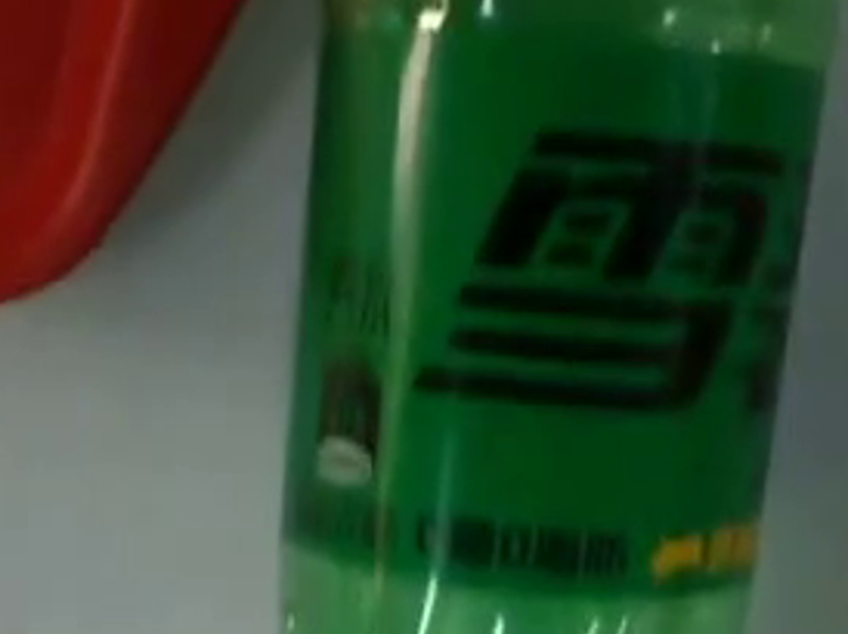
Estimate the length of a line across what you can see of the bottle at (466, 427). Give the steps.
Physical size ~ 5.5 cm
Opposite edges: (296, 412), (768, 454)
Size in the image = sqrt((768 - 296)**2 + (454 - 412)**2) = 474 px
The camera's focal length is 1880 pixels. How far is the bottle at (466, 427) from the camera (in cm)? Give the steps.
Depth = focal length * physical size / size in the image = 1880 * 5.5 / 474 = 21.8 cm
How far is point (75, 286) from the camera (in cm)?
26.8
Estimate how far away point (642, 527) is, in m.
0.211
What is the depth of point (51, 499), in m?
0.273
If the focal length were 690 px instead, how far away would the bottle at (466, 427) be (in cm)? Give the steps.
Depth = focal length * physical size / size in the image = 690 * 5.5 / 474 = 8.0 cm
